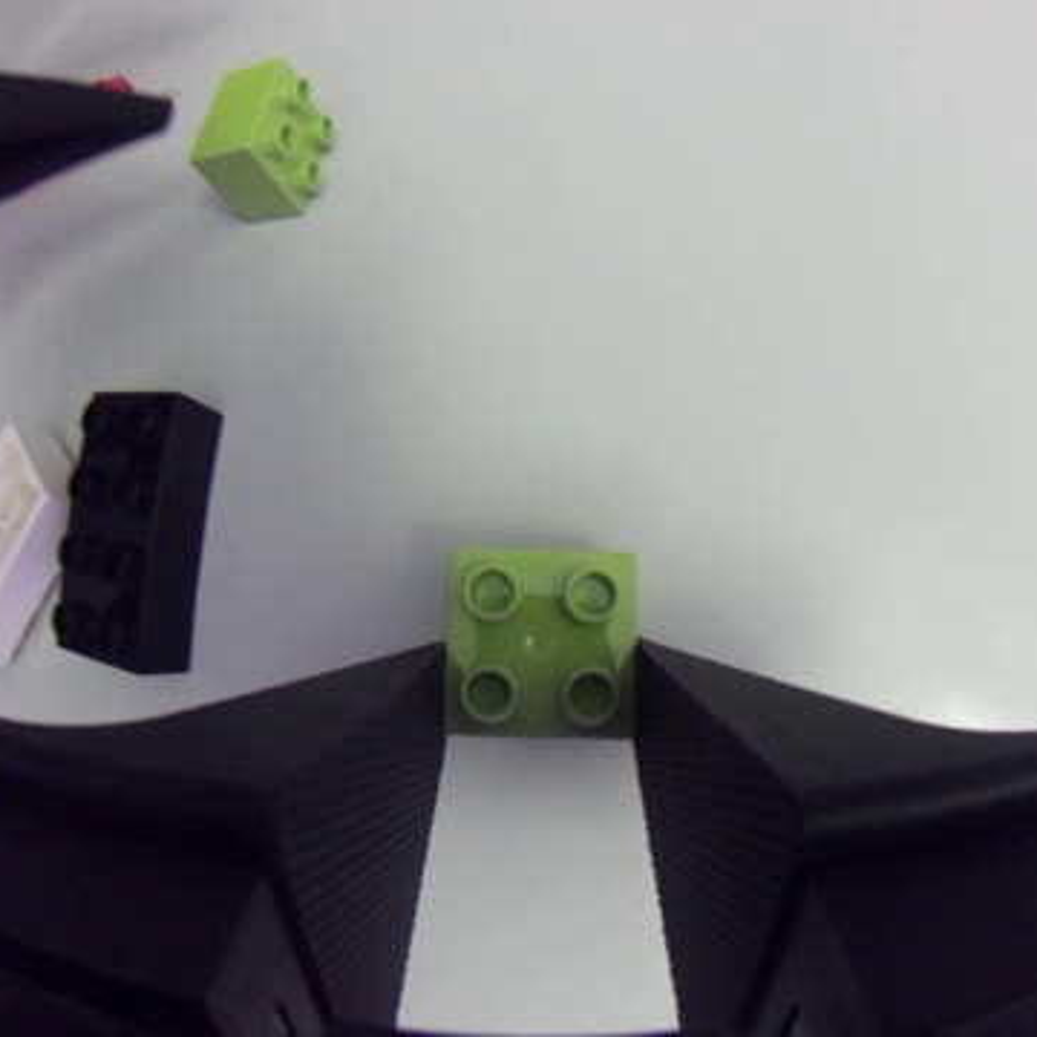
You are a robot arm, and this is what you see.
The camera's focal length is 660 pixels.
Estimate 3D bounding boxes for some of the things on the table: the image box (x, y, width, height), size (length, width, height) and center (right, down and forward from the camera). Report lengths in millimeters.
black toy brick: [52, 392, 170, 282]; [62, 32, 22]; [-89, 4, 136] mm

